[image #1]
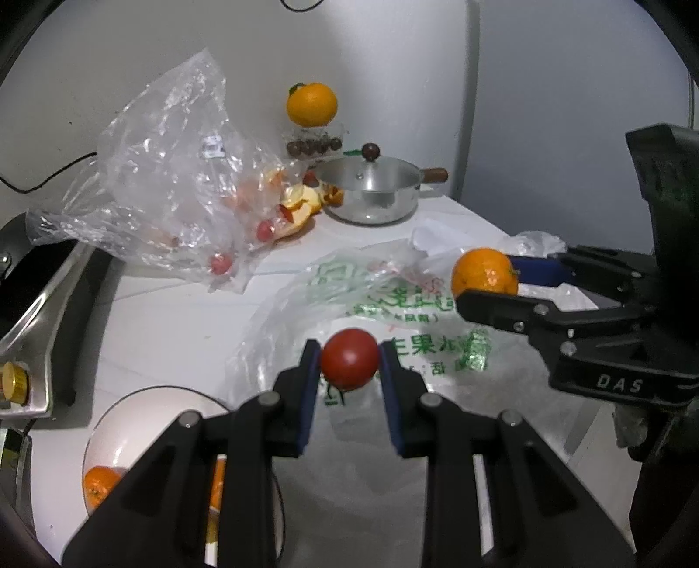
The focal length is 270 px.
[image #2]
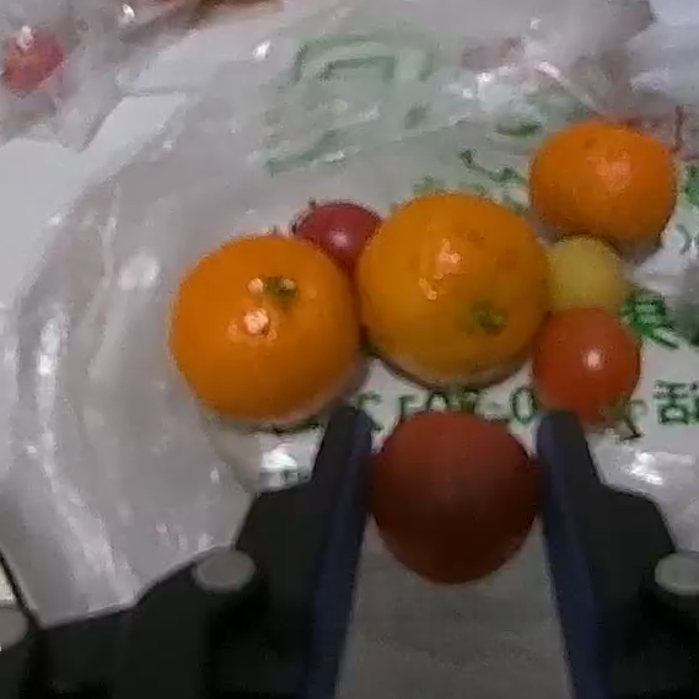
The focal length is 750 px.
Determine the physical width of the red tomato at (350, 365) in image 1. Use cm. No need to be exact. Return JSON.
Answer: {"value_cm": 3}
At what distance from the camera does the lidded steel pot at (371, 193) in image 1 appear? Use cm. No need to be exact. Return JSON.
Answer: {"value_cm": 34}
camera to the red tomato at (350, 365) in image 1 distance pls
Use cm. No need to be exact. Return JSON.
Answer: {"value_cm": 11}
